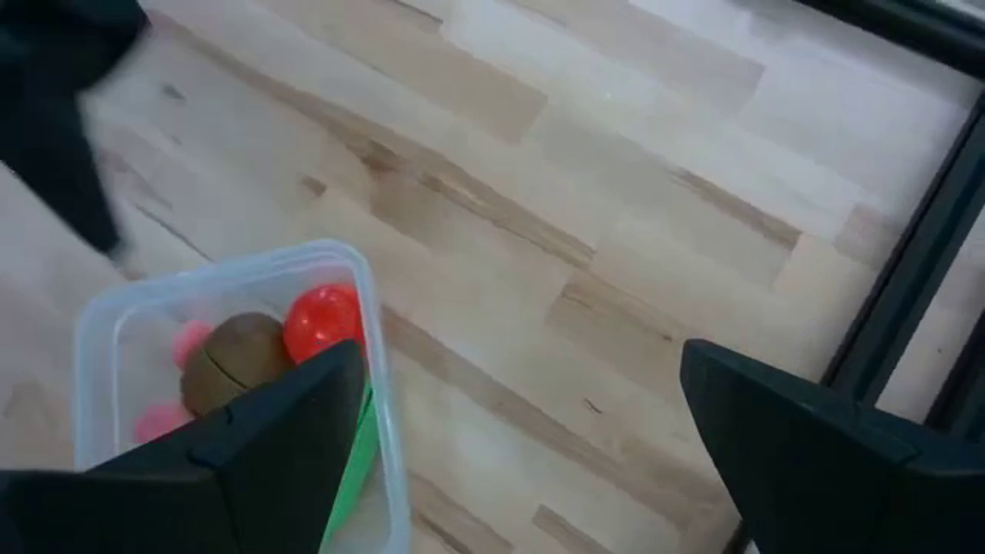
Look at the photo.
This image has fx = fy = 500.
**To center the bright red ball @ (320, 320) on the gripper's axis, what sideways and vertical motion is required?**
10.6 cm left, 6.4 cm down

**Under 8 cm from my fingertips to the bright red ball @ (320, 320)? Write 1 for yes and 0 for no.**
0

